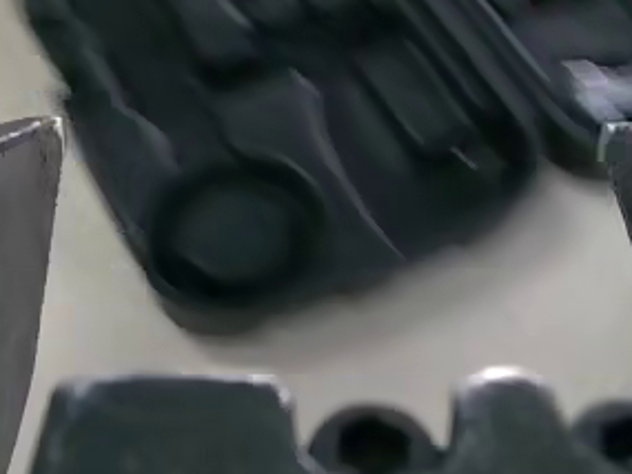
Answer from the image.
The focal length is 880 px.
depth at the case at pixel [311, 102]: 12 inches
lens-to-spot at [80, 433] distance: 2 inches
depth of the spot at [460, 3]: 13 inches
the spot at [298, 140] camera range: 12 inches
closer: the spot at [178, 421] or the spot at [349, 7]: The spot at [178, 421]
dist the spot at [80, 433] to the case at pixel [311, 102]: 10 inches
